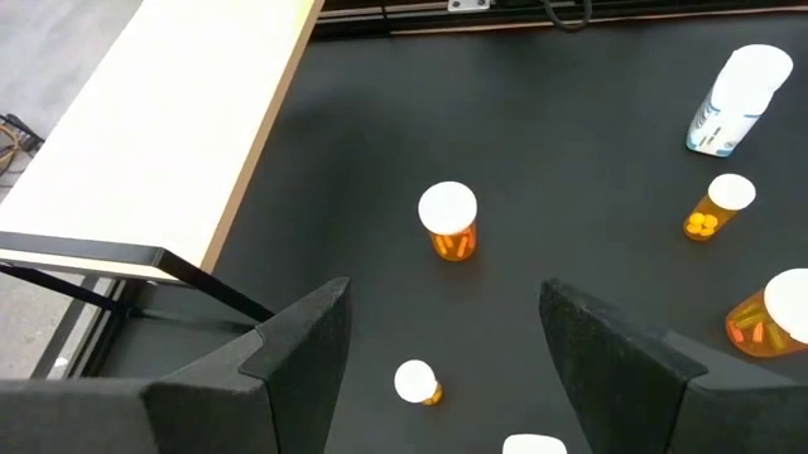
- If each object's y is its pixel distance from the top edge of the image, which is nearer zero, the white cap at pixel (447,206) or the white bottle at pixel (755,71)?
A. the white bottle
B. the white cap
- A.
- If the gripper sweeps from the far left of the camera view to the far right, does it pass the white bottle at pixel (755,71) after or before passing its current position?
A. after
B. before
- A.
